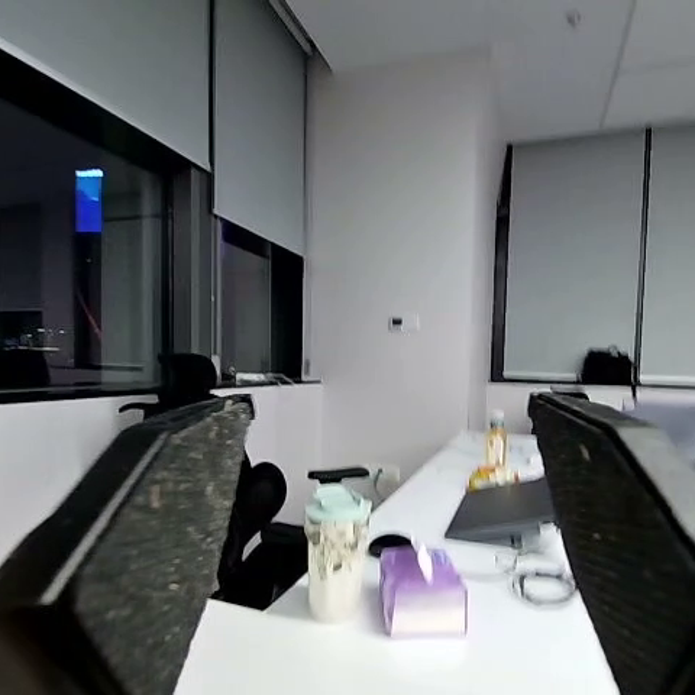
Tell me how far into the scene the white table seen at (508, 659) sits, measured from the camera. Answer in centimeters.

Maybe 49.5 centimeters.

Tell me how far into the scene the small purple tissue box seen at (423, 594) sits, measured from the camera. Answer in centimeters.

Maybe 52.7 centimeters.

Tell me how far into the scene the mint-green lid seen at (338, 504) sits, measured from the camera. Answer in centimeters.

Maybe 56.0 centimeters.

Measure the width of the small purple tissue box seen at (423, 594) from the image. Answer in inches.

I'd say 4.2 inches.

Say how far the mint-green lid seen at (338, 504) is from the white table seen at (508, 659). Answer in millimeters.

Looks like 259 millimeters.

